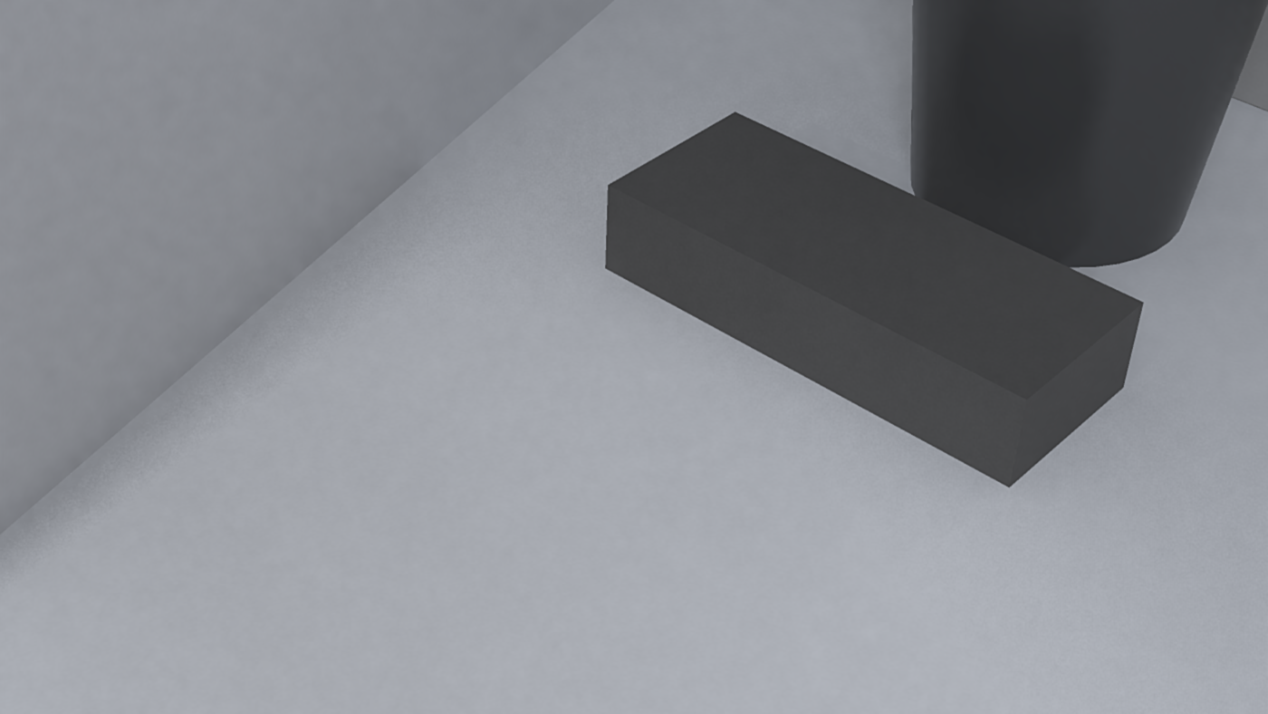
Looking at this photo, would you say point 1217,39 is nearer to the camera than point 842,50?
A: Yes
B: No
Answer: A: Yes
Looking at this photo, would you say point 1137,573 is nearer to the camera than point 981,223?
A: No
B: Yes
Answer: B: Yes
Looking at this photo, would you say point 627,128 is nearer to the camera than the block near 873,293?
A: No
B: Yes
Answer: A: No
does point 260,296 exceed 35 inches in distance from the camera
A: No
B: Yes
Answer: A: No
